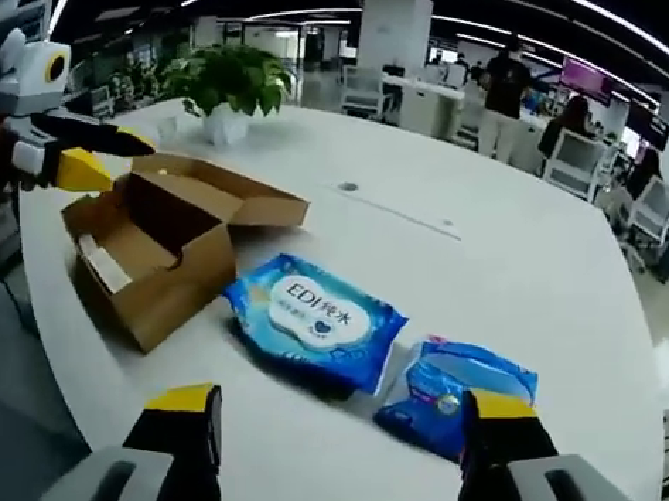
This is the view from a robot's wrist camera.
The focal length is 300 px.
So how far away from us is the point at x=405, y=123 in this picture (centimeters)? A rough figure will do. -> about 304cm
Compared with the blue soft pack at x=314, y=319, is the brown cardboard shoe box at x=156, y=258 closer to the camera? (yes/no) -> no
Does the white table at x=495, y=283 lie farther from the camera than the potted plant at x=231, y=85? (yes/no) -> no
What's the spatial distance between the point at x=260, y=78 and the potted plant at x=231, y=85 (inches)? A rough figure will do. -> about 3in
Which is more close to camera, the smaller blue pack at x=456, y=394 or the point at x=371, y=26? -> the smaller blue pack at x=456, y=394
